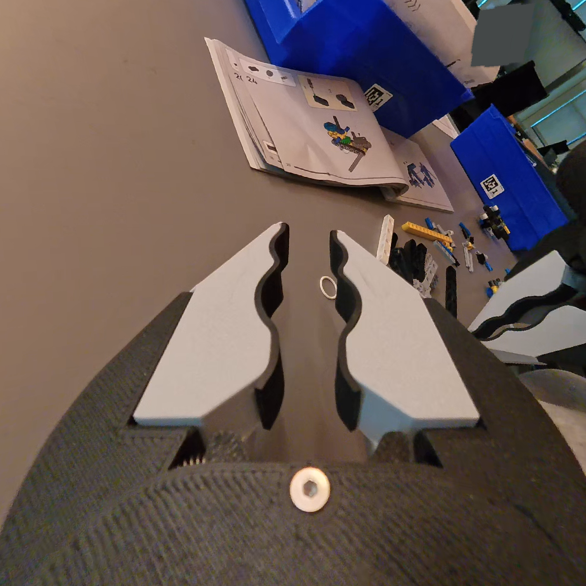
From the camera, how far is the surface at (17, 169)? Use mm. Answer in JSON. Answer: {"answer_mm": 133}
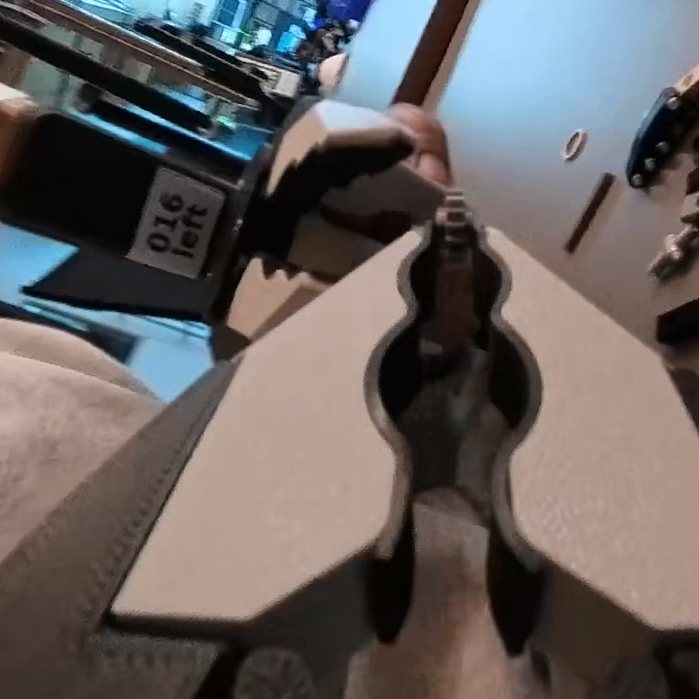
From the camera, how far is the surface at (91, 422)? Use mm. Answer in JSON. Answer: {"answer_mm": 285}
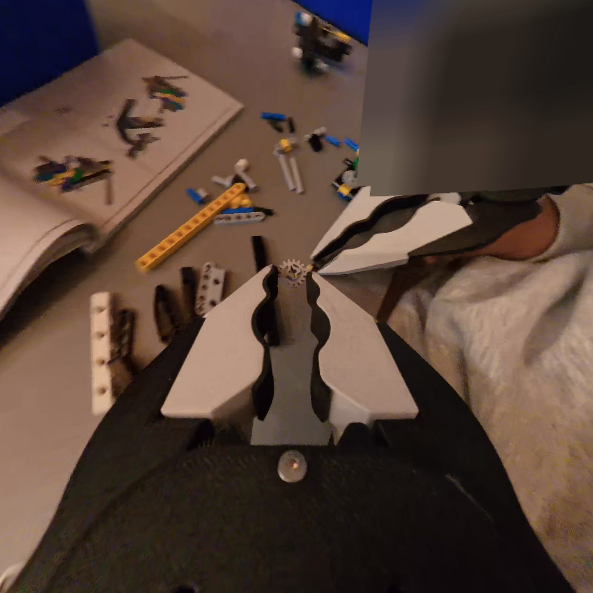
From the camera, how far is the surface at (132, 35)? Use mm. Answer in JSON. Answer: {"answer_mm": 247}
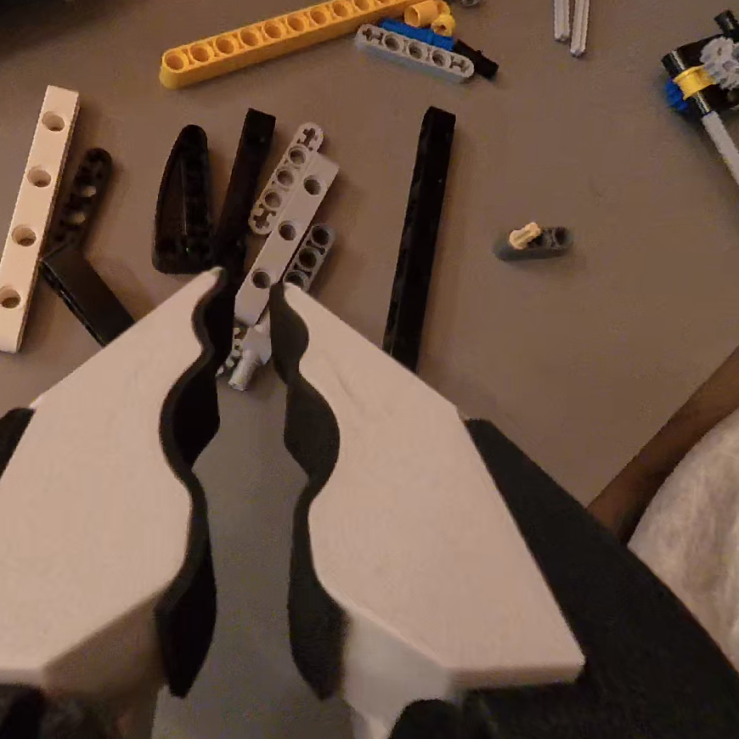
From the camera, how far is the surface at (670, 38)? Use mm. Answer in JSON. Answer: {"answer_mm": 268}
